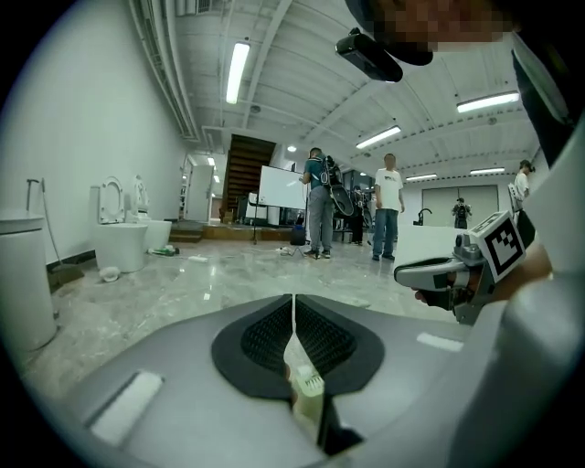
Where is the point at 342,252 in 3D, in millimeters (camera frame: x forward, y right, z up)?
(2439, 881, -431)

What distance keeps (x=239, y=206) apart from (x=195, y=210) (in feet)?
5.005

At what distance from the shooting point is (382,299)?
0.814 meters

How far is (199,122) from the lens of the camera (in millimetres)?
2484

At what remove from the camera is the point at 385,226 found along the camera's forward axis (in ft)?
6.914

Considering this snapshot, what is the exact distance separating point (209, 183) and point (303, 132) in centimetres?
339.2

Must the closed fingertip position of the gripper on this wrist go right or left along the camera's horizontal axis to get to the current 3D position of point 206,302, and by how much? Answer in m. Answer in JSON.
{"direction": "left", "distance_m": 0.523}

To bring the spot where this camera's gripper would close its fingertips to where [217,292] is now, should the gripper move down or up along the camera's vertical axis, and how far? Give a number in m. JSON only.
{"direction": "down", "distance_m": 0.365}

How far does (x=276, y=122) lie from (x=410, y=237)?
137.58 inches

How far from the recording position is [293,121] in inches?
106.87

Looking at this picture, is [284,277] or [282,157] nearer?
[284,277]

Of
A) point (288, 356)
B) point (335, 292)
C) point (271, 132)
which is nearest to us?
point (288, 356)

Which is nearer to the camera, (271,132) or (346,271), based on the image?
(346,271)

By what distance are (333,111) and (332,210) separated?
7.088 ft

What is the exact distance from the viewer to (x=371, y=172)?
4553 millimetres

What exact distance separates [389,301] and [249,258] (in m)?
1.529

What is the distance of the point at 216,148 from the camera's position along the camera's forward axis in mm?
3634

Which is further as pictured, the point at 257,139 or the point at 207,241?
the point at 257,139

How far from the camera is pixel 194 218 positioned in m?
4.026

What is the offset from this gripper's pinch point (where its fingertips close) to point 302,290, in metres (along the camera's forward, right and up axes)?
(0.854, 0.047, -0.397)

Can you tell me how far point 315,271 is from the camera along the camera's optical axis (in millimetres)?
1368

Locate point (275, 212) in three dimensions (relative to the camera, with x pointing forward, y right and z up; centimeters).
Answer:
(367.0, -51.4, 46.1)

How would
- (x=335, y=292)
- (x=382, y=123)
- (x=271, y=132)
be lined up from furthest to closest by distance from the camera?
(x=271, y=132), (x=382, y=123), (x=335, y=292)

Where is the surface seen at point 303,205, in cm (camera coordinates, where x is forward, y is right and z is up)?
(328.3, 20.3, 59.0)

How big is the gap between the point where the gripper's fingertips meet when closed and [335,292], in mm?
973

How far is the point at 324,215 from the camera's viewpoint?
196.0 centimetres

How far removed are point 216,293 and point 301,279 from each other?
690 mm
